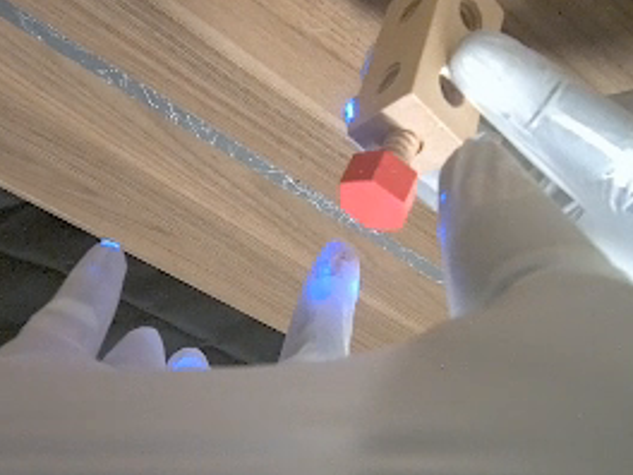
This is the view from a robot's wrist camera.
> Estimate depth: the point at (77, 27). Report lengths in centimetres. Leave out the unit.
36
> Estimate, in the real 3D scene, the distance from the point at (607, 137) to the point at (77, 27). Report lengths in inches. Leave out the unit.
13
